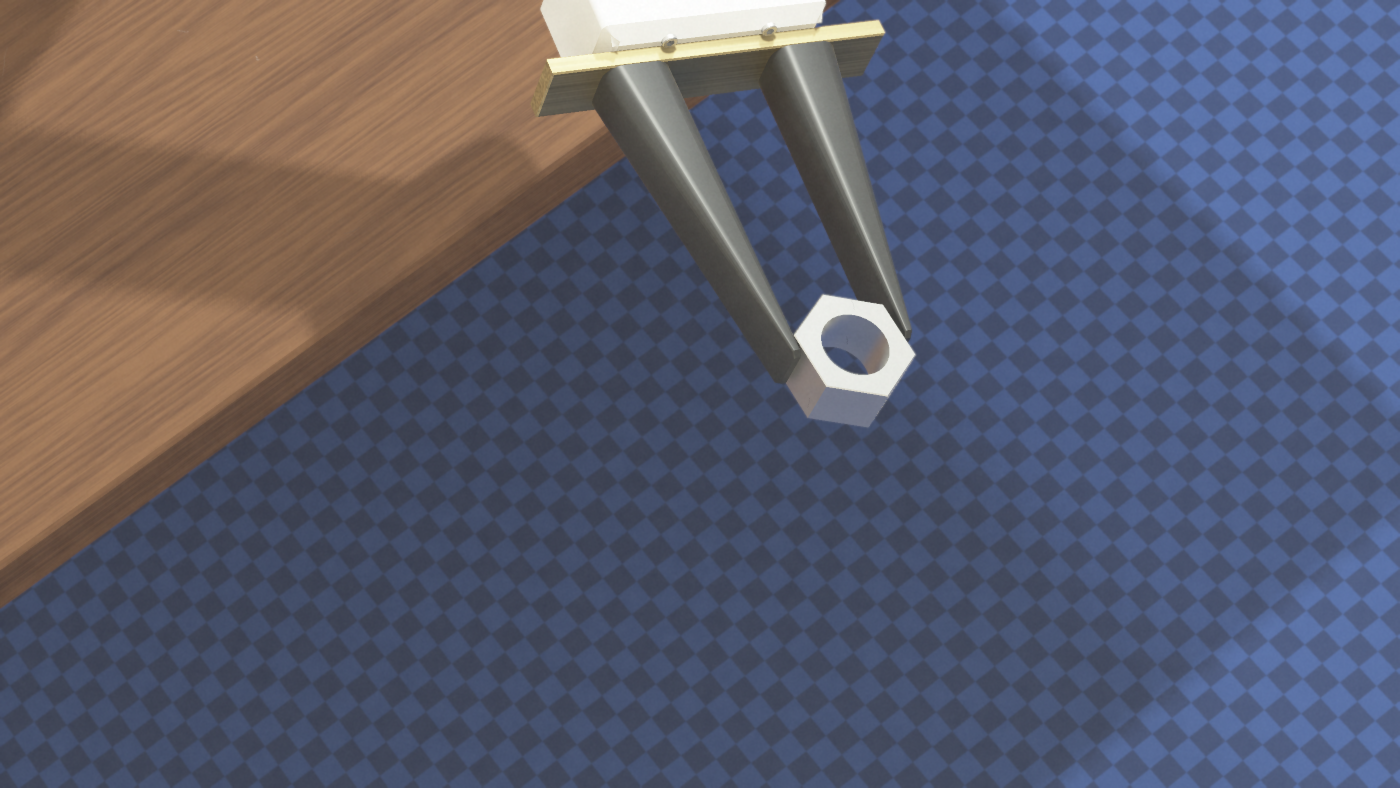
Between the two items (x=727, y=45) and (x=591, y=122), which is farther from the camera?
(x=591, y=122)

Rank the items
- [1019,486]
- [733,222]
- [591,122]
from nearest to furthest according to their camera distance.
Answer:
1. [733,222]
2. [591,122]
3. [1019,486]

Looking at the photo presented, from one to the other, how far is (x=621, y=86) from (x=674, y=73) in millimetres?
24

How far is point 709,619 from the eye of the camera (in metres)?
1.626

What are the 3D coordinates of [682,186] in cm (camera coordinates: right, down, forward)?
(-0.5, -6.0, 77.4)

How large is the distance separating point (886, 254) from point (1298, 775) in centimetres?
86.4

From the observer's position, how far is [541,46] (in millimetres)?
1054

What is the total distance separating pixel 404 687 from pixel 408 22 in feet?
2.156

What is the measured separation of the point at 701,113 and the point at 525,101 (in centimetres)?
72.7

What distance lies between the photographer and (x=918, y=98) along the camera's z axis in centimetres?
175.2

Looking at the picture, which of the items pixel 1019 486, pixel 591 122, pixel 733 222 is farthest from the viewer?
pixel 1019 486

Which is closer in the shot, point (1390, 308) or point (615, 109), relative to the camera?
point (615, 109)

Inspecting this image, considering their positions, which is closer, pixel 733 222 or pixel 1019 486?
pixel 733 222

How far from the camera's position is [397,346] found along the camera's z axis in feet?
5.649

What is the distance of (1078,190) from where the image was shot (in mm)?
1713

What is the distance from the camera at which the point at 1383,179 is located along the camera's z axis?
5.553ft

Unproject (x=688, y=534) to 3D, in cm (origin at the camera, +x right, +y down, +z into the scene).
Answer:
(-0.7, 8.7, 164.9)

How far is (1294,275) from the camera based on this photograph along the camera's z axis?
1673 millimetres

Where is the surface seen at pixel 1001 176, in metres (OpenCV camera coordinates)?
(0.195, -0.141, 1.723)

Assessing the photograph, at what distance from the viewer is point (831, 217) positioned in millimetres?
797

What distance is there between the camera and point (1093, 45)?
5.751ft

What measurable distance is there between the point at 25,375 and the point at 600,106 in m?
0.330

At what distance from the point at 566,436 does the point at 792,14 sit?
887 mm
